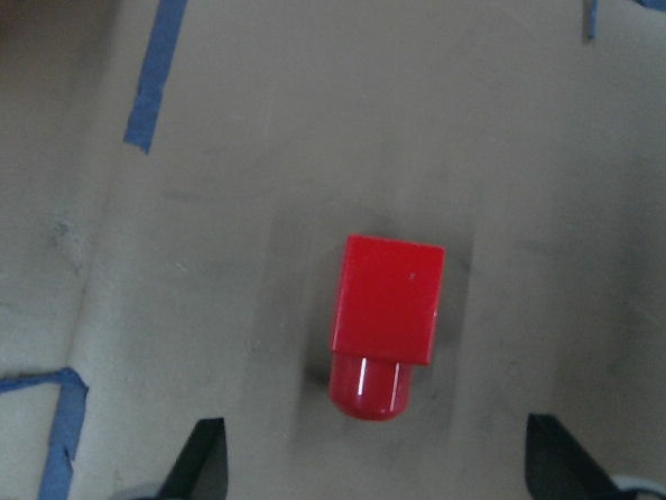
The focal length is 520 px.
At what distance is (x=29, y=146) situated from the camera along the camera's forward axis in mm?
192

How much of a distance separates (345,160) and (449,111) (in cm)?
4.5

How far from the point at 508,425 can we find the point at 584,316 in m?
0.05

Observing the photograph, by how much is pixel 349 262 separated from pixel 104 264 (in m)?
0.09

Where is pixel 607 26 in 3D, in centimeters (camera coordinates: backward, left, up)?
(-20.8, -11.1, 9.0)

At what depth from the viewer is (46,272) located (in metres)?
0.19

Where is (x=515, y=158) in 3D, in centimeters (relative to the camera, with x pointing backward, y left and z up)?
(-20.1, -7.0, 3.5)

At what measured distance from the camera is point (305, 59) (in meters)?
0.20

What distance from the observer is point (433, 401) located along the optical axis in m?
0.19

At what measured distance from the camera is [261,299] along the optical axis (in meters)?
0.19

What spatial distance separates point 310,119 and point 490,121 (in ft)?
0.23

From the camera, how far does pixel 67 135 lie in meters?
0.19

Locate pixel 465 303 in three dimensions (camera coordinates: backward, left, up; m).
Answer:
(-0.194, -0.049, -0.020)

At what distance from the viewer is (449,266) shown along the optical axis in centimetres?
19.6

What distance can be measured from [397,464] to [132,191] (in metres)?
0.14

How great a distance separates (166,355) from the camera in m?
0.19

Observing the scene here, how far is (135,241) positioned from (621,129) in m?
0.19

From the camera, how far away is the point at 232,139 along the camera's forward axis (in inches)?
7.72
